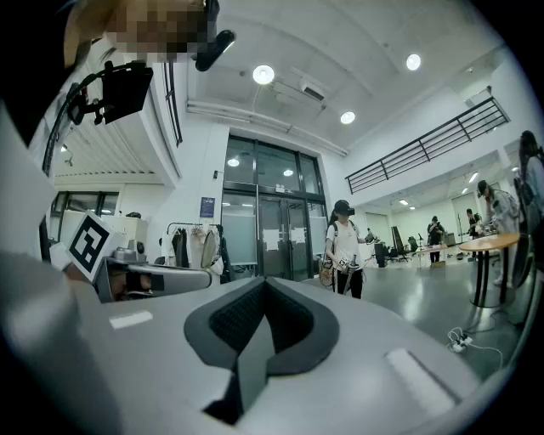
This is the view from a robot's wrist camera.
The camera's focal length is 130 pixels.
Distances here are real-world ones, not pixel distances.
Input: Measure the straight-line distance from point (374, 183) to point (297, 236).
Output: It comes to 3.29 m.
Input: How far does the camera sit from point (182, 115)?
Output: The camera is 2.38 m from point (182, 115).
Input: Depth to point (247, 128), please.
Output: Around 3.46 m.
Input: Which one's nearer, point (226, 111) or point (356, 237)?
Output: Pretty sure it's point (356, 237).
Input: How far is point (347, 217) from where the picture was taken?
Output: Somewhere near 1.30 m.
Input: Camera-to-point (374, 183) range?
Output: Estimated at 3.65 m.
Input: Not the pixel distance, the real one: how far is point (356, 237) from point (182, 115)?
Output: Roughly 4.37 m.
